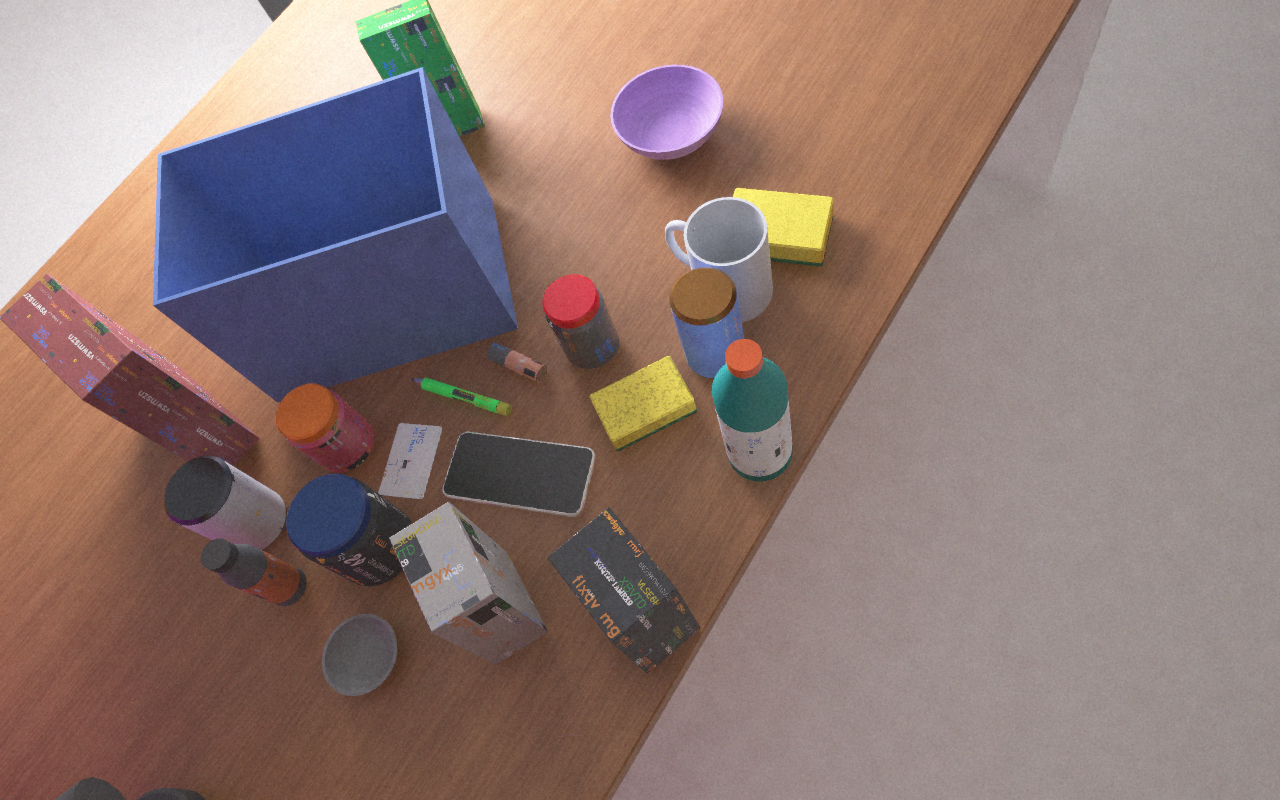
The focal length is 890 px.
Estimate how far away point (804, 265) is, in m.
0.99
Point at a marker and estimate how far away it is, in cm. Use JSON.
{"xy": [464, 396], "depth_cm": 98.8}
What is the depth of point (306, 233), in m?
1.09
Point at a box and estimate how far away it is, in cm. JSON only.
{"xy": [124, 375], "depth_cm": 84.7}
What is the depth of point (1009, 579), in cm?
138.5
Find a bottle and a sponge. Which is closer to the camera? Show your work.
Bottle: pixel (255, 571), depth ≈ 85.7 cm
Sponge: pixel (794, 224), depth ≈ 98.1 cm
Comparison: 85.7 < 98.1
Answer: bottle
